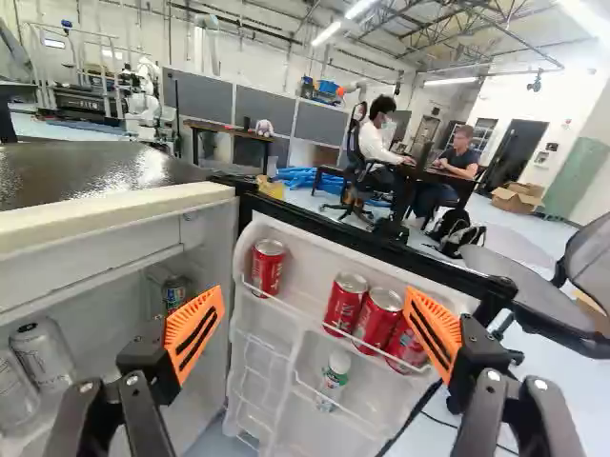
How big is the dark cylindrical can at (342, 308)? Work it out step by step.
Actual size ≈ 9.2 cm
Opposite edges: (336, 327), (354, 275)
Size in pixels = sqrt((354 - 336)^2 + (327 - 275)^2) = 55 px
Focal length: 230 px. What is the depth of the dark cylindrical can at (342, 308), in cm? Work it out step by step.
Depth = focal length * actual size / size in pixels = 230 * 9.2 / 55 = 38.5 cm
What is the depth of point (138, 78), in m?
2.092
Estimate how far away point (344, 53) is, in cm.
632.6
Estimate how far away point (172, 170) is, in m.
0.443
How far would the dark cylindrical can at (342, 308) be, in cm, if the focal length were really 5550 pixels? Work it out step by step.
Depth = focal length * actual size / size in pixels = 5550 * 9.2 / 55 = 928.4 cm
